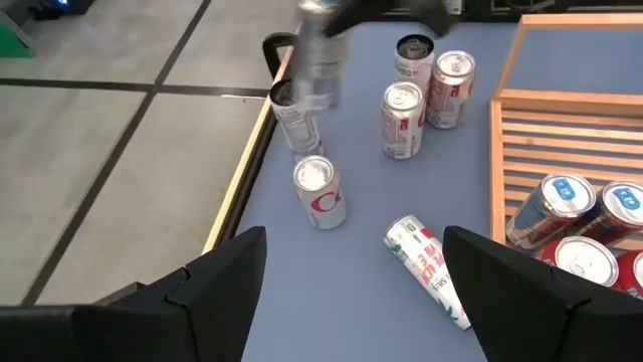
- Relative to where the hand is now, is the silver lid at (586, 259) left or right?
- Right
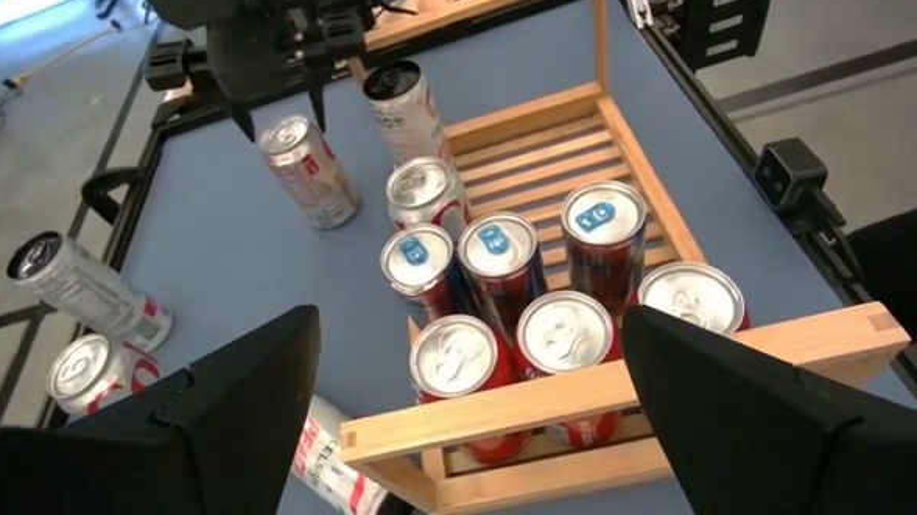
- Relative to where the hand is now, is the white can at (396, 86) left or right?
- Left
